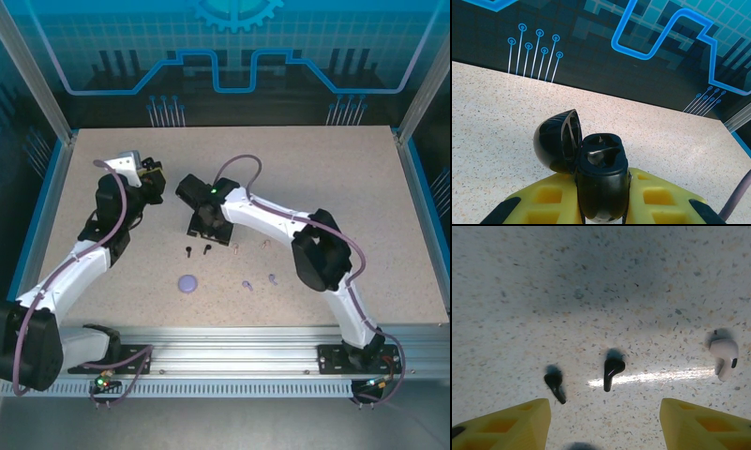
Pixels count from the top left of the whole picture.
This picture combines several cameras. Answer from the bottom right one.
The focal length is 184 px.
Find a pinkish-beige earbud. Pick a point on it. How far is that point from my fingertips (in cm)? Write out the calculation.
Where the fingertips would meet: pixel (605, 407), depth ≈ 9.3 cm
Pinkish-beige earbud: pixel (724, 356), depth ≈ 12.0 cm
Ahead = object depth - fingertip depth = 12.0 - 9.3 = 2.7 cm
Right of the fingertips ≈ 7.9 cm
Down from the fingertips ≈ -2.3 cm
Straight-line distance = √(ahead² + right² + down²) = √(2.7² + 7.9² + (-2.3)²) = 8.7 cm
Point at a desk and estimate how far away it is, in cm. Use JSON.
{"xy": [653, 376], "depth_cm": 14.5}
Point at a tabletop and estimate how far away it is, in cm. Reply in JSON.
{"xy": [592, 282], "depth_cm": 13.2}
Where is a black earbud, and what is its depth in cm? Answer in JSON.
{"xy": [612, 370], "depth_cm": 13.8}
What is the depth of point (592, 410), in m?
0.17
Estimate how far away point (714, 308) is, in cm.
12.1
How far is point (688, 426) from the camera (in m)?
0.07
